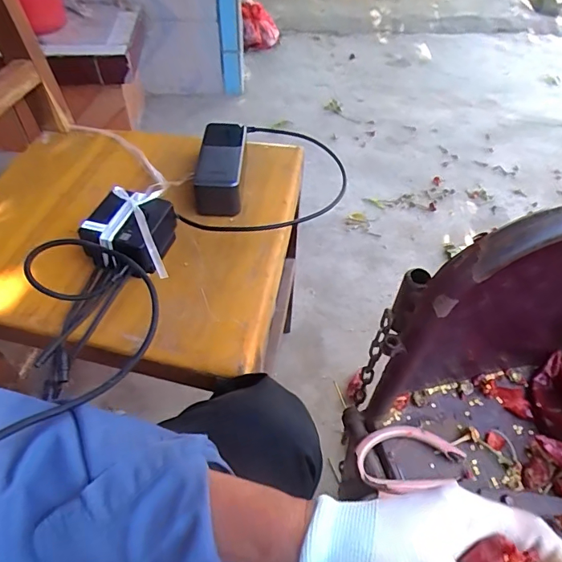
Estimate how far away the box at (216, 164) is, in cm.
57.1
